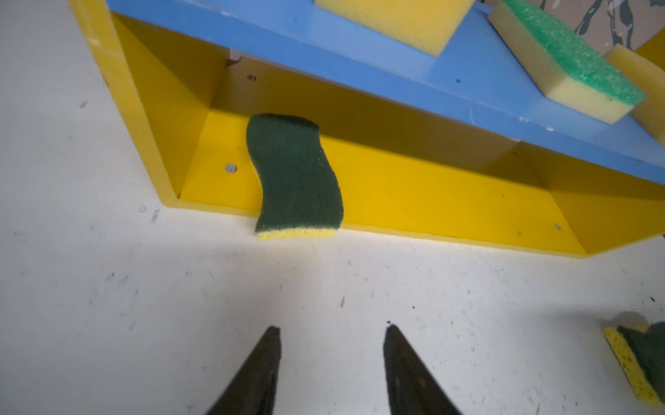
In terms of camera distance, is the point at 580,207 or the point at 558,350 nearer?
the point at 558,350

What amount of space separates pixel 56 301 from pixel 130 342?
49 mm

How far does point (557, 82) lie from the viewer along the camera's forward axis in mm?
151

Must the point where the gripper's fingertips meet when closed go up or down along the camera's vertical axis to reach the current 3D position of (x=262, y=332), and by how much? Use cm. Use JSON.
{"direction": "down", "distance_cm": 3.4}

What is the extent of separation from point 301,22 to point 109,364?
19.6 centimetres

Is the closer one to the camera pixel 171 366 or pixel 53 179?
pixel 171 366

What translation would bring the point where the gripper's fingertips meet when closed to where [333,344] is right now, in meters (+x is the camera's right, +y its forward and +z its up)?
(0.003, 0.080, -0.047)

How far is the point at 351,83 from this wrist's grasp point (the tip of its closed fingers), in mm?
101

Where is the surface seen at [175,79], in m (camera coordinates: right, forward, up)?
(-0.096, 0.145, 0.072)

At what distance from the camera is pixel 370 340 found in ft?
0.604

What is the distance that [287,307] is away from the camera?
0.177 metres

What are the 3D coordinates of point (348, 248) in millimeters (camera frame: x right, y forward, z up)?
(16, 219, -39)

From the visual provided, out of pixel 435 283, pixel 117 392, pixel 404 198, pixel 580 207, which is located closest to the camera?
pixel 117 392

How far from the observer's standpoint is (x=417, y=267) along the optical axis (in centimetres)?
23.2

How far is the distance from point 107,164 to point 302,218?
6.34 inches

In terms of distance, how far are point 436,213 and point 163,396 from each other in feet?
0.866

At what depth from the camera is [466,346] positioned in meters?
0.207

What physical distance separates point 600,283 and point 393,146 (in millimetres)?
328

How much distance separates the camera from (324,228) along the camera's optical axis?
0.618 feet

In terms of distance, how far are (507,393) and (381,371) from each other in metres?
0.117

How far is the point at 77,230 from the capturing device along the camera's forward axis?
0.159 meters

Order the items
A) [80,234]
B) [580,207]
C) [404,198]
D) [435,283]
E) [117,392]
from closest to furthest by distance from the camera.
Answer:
[117,392] → [80,234] → [435,283] → [404,198] → [580,207]

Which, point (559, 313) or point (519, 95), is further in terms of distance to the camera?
point (559, 313)

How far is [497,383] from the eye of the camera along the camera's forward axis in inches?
7.83

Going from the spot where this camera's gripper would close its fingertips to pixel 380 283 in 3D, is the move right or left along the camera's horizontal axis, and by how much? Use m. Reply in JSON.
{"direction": "right", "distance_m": 0.045}

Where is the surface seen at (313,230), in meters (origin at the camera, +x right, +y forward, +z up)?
(-0.014, 0.187, -0.020)

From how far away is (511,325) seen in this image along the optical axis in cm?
23.3
